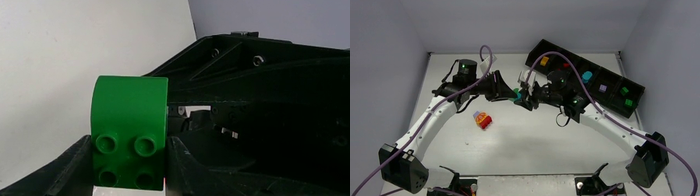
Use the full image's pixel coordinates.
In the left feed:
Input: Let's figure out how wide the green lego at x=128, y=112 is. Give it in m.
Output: 0.031 meters
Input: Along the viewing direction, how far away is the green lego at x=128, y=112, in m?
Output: 0.125 meters
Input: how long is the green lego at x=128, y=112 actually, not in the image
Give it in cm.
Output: 5.0 centimeters
